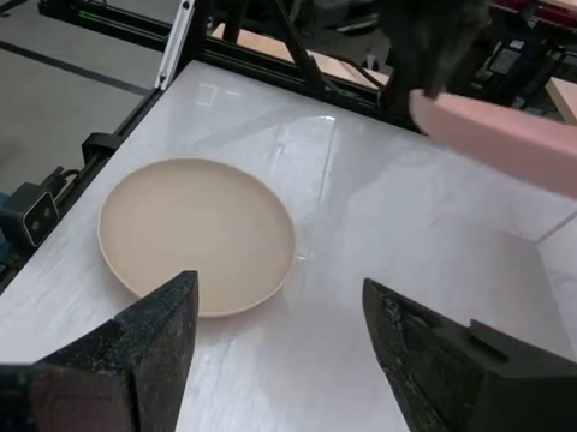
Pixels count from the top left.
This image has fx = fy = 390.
Query: hmm, the beige plate at 197,234... left of my hand or right? Answer in a sentence.
Result: The side of the gripper that the beige plate at 197,234 is on is the left.
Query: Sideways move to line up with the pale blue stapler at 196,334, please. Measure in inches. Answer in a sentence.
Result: I'd need a view that shows the pale blue stapler, and this one doesn't.
